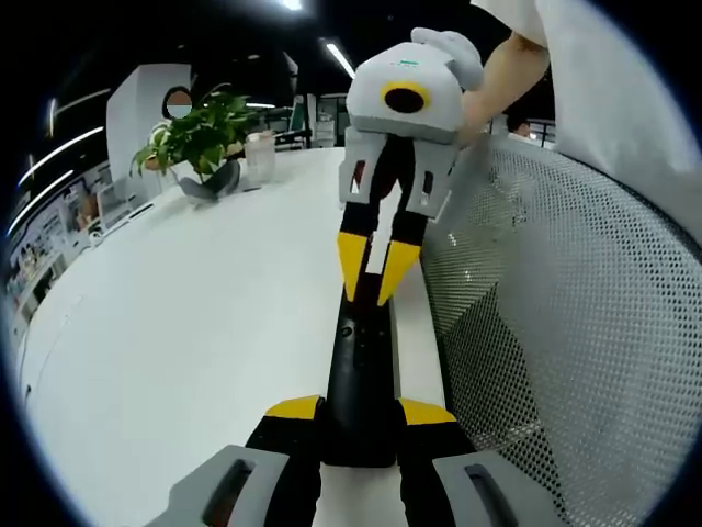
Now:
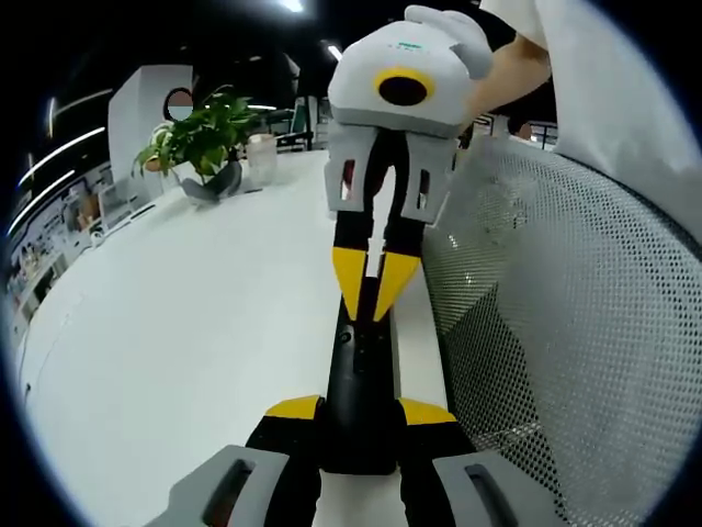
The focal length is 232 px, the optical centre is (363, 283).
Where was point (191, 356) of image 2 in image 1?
[191, 356]
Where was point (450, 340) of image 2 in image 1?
[448, 339]
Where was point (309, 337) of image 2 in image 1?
[309, 336]
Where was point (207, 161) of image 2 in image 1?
[206, 160]
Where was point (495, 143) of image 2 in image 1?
[494, 141]
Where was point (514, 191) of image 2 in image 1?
[514, 190]
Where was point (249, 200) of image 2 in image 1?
[247, 199]
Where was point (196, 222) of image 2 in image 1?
[195, 221]
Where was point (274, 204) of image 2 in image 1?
[273, 203]
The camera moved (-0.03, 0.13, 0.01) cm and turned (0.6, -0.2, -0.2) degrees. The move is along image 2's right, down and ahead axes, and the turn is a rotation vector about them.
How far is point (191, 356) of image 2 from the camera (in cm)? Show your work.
Match in image 1: (191, 356)
Lens distortion: too large to triangulate
Depth ≈ 14.3 cm
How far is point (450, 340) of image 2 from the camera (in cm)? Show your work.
Match in image 1: (448, 339)
Lens distortion: small
Corrected for the turn = (448, 339) rotated by (-0.6, 0.2, 0.2) degrees = (449, 342)
Shift in y = 342 - 340 = 2 px, too small to triangulate
Depth ≈ 19.0 cm
